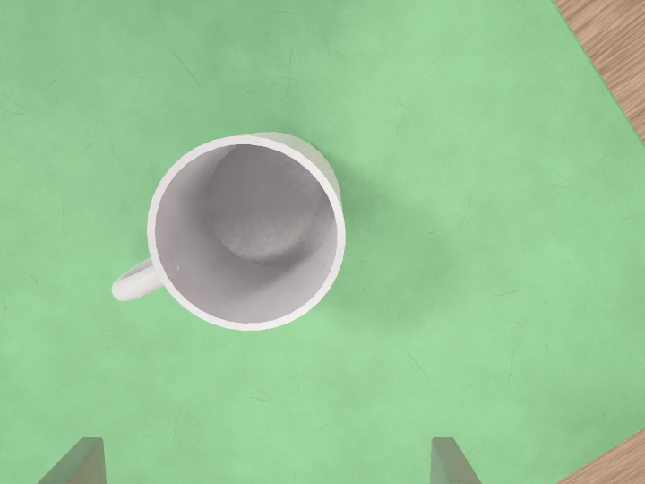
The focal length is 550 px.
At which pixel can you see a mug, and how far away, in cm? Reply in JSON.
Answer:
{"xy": [244, 232], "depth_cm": 29.8}

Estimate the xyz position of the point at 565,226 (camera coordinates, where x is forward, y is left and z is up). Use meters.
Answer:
(0.298, -0.133, 0.009)

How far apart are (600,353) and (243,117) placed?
241 millimetres

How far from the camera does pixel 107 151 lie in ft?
0.962

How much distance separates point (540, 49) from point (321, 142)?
12.2 cm

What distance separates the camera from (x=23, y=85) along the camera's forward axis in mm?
287

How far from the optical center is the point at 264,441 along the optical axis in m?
0.329

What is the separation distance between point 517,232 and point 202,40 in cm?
19.6

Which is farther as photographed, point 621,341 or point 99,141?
point 621,341

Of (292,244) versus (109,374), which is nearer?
(292,244)

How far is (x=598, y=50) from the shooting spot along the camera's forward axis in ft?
2.925

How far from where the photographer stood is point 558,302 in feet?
1.010

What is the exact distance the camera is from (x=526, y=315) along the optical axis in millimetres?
310

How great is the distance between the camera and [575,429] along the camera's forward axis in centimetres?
32.4

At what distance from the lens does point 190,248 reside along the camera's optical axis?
0.249 m

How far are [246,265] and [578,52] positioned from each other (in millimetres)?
204

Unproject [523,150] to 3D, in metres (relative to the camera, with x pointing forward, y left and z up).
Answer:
(0.290, -0.107, 0.049)
